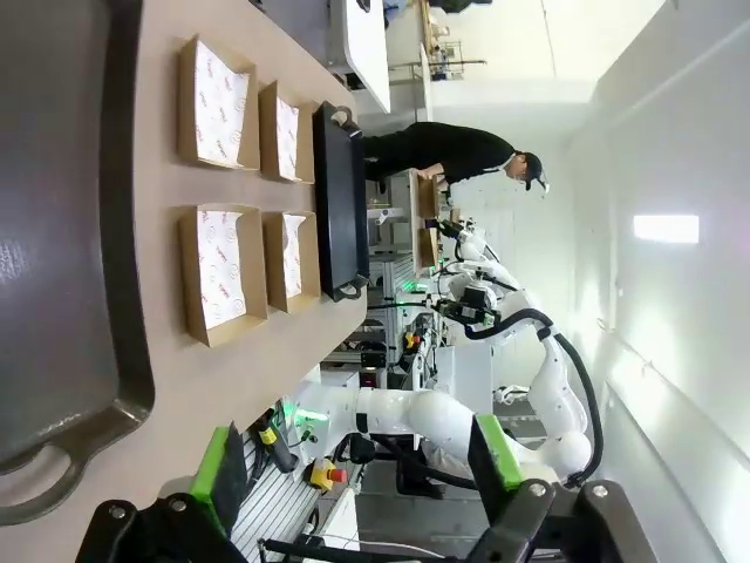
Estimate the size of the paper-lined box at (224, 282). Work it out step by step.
Actual span ≈ 15.5 cm
Endpoints: (219, 204), (228, 340)
Apparent span = √((228 - 219)² + (340 - 204)²) = 136 px
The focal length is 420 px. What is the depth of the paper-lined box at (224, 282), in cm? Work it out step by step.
Depth = focal length · actual span / apparent span = 420 · 15.5 / 136 = 47.9 cm
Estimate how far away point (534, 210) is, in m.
4.252
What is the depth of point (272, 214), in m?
0.621
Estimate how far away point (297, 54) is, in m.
0.691
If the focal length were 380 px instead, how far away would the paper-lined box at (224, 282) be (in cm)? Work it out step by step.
Depth = focal length · actual span / apparent span = 380 · 15.5 / 136 = 43.3 cm
